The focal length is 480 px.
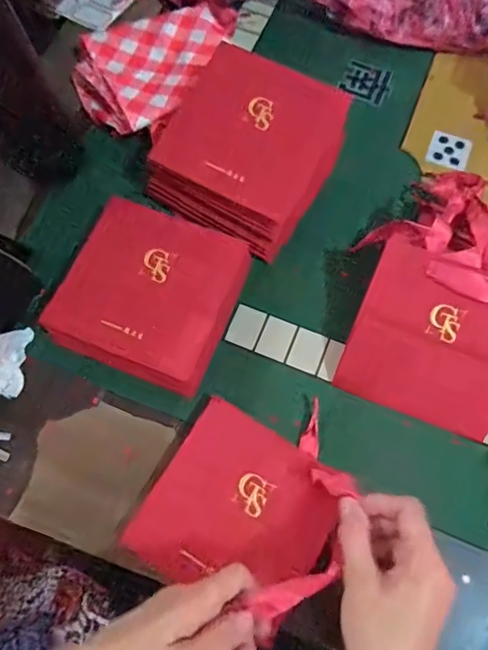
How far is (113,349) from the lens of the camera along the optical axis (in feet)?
1.412

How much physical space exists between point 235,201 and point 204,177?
36 mm

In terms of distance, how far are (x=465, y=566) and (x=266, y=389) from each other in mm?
226

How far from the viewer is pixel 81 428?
0.426m

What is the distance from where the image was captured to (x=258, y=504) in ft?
1.282

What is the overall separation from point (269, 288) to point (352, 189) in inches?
5.38

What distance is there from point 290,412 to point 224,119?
0.274m

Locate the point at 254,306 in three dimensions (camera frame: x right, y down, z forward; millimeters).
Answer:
(11, -18, 459)

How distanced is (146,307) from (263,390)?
0.130 metres

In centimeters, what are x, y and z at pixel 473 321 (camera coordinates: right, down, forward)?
(19.3, -0.3, 40.0)

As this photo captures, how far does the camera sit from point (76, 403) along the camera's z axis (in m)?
0.428

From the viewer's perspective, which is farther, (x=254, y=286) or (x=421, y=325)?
(x=254, y=286)

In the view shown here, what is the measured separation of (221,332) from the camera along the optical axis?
0.443 metres

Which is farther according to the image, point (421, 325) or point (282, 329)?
point (282, 329)

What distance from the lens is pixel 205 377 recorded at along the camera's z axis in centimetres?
43.7

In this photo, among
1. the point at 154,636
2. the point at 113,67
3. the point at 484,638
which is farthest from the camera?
the point at 113,67

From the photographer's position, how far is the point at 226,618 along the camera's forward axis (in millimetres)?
314

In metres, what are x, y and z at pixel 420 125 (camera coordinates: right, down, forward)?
(0.197, -0.223, 0.533)

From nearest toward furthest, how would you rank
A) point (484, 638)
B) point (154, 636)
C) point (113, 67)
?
point (154, 636) → point (484, 638) → point (113, 67)

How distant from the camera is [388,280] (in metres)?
0.415

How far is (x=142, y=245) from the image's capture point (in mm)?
431

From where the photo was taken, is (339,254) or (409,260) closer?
(409,260)

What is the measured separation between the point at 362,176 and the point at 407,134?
0.283ft
